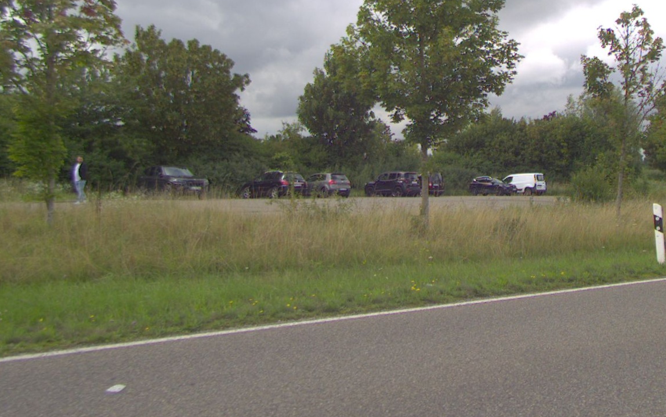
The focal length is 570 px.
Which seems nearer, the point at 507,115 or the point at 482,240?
the point at 482,240

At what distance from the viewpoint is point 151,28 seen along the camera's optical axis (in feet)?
119

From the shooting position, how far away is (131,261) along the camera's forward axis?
8423 millimetres

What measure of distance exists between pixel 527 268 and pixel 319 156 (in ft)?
125

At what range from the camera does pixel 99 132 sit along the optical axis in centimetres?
3360

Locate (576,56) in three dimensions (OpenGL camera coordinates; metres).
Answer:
(7.86, 4.70, -17.37)

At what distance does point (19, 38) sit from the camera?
10.9 meters

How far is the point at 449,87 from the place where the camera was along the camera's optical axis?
37.4 feet

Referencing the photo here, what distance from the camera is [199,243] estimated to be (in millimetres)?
10048

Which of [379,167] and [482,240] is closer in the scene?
[482,240]

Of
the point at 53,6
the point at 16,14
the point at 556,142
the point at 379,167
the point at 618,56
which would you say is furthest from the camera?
the point at 556,142

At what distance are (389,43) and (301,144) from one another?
34194 millimetres

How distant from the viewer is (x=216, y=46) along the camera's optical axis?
39132 mm

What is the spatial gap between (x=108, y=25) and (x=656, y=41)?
1477cm

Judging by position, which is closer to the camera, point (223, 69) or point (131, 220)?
point (131, 220)

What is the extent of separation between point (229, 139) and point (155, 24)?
27.1 ft

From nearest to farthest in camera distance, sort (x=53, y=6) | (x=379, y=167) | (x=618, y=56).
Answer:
(x=53, y=6) < (x=618, y=56) < (x=379, y=167)

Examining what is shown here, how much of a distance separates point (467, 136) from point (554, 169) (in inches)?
361

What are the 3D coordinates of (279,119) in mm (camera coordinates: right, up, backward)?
(-4178, 6903, -46443)

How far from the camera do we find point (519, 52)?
1137cm

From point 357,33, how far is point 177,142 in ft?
85.8

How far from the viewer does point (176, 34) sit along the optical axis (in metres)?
37.6

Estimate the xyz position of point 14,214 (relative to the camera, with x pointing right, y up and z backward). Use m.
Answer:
(-5.68, -0.07, -11.07)
